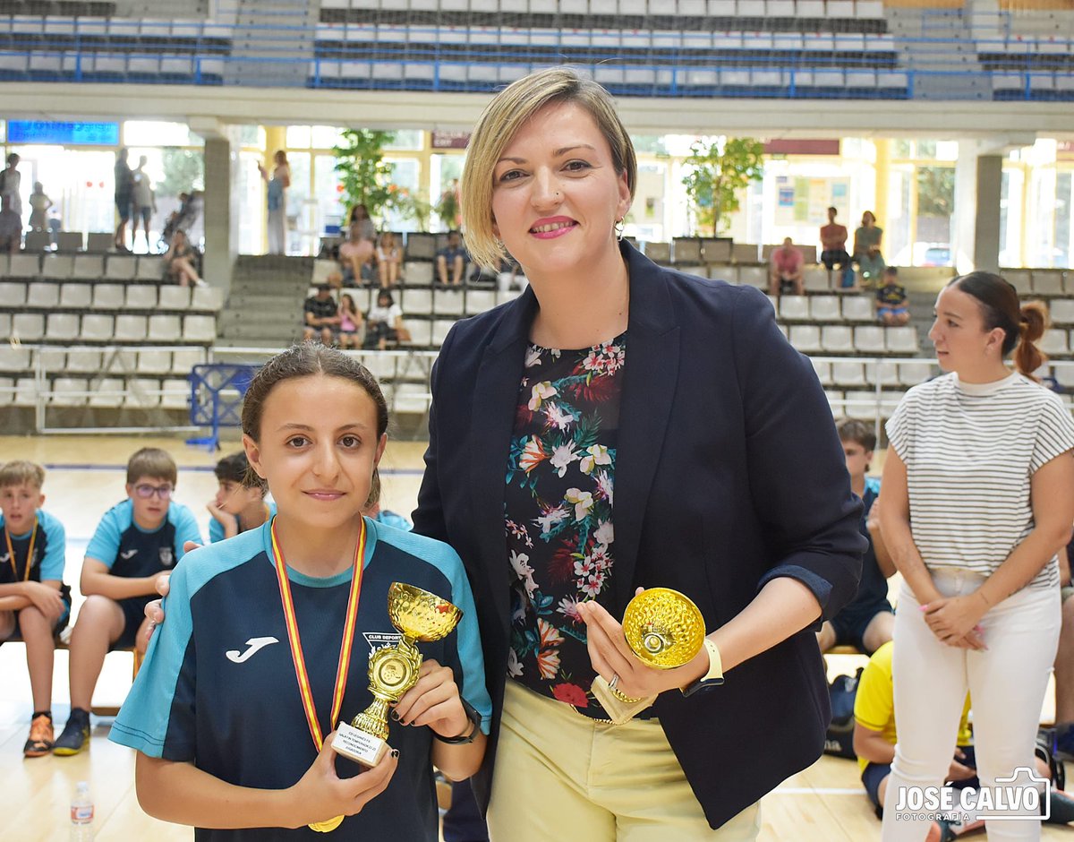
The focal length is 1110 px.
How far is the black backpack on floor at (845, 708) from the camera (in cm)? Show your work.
Endpoints: (858, 668), (851, 759)
True span ≈ 34.1 cm
Span in pixels = √((858 - 851)² + (759 - 668)²) = 91 px
Distance = focal length · true span / span in pixels = 1110 · 34.1 / 91 = 415.9 cm
